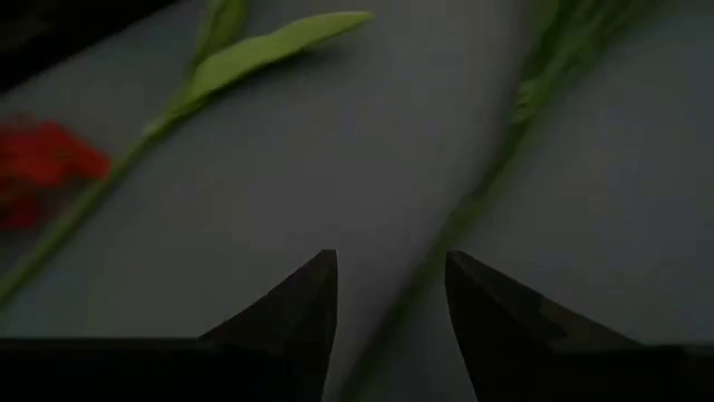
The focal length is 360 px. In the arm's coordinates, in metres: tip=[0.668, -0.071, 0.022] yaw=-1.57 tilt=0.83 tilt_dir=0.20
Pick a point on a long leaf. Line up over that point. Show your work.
Long leaf: at (266, 47)
Where the gripper would land: (400, 276)
Offset right in the image ≈ -0.053 m
Offset up in the image ≈ 0.099 m
Image right, in the arm's axes = (cos(yaw), sin(yaw)) = (cos(-1.57), sin(-1.57)) = (0.001, -1.000)
Image up, in the arm's axes = (-sin(yaw), cos(yaw)) = (1.000, 0.001)
Move = offset right × image right + offset up × image up = -0.053 × (0.001, -1.000) + 0.099 × (1.000, 0.001) = (0.099, 0.053) m
Target = tip + move = (0.668, -0.071) + (0.099, 0.053) = (0.767, -0.018) m
Length of the move = √(0.099² + 0.053²) = 0.112 m
Lined up already (within 0.02 m)? 0.112 ≥ 0.02, so no
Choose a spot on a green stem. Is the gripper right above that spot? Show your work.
Green stem: at (481, 200)
Where the gripper would land: (400, 276)
Offset right in the image ≈ 0.029 m
Offset up in the image ≈ 0.026 m
Image right, in the arm's axes = (cos(yaw), sin(yaw)) = (cos(-1.57), sin(-1.57)) = (0.001, -1.000)
Image up, in the arm's axes = (-sin(yaw), cos(yaw)) = (1.000, 0.001)
Move = offset right × image right + offset up × image up = 0.029 × (0.001, -1.000) + 0.026 × (1.000, 0.001) = (0.026, -0.029) m
Target = tip + move = (0.668, -0.071) + (0.026, -0.029) = (0.694, -0.100) m
Length of the move = √(0.026² + (-0.029)²) = 0.039 m
Lined up (within 0.02 m)? 0.039 ≥ 0.02, so no
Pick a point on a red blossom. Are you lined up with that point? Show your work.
Red blossom: at (36, 169)
Where the gripper would land: (400, 276)
Offset right in the image ≈ -0.145 m
Offset up in the image ≈ 0.045 m
Image right, in the arm's axes = (cos(yaw), sin(yaw)) = (cos(-1.57), sin(-1.57)) = (0.001, -1.000)
Image up, in the arm's axes = (-sin(yaw), cos(yaw)) = (1.000, 0.001)
Move = offset right × image right + offset up × image up = -0.145 × (0.001, -1.000) + 0.045 × (1.000, 0.001) = (0.045, 0.145) m
Target = tip + move = (0.668, -0.071) + (0.045, 0.145) = (0.713, 0.074) m
Length of the move = √(0.045² + 0.145²) = 0.152 m
Lined up (within 0.02 m)? 0.152 ≥ 0.02, so no
